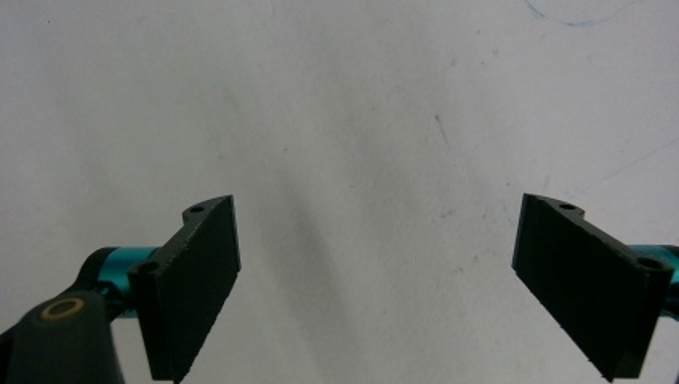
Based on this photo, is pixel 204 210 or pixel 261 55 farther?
pixel 261 55

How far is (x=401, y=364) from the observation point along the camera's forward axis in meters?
0.162

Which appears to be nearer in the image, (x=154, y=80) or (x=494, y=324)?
(x=154, y=80)

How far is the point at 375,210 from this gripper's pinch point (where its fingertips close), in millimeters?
47

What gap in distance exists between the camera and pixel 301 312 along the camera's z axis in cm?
15.6

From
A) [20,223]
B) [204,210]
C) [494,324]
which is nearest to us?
[204,210]

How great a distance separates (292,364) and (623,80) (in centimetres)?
21.1

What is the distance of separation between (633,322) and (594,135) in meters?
0.139

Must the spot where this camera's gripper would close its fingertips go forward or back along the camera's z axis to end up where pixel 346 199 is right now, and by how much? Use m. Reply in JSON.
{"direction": "forward", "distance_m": 0.045}

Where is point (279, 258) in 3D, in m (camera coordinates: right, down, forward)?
(-0.026, 0.030, 0.154)

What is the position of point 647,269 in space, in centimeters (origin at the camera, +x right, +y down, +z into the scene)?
(5.5, 1.4, 6.2)

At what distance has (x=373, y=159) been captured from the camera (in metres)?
0.158

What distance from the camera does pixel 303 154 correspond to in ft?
0.505

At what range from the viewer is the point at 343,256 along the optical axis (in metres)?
0.158

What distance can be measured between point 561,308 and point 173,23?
17.0 cm

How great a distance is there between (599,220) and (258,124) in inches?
6.78

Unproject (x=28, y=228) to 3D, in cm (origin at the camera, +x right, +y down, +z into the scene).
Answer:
(-12.7, 1.5, 14.1)

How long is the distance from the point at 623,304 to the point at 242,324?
0.135m

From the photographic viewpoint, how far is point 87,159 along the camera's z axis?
0.470ft

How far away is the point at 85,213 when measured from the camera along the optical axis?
14.4 centimetres

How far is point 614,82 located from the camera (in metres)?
0.171

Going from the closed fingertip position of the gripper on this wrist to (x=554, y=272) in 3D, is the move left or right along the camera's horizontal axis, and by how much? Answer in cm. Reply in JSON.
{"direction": "right", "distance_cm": 4.5}

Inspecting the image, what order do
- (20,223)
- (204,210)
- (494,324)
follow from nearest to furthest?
(204,210), (20,223), (494,324)

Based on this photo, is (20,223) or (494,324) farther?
(494,324)

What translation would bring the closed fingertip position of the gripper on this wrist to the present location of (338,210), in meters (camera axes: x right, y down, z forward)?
(-0.009, 0.002, 0.044)

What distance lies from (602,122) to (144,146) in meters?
0.215

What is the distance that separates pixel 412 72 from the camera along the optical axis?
159 mm
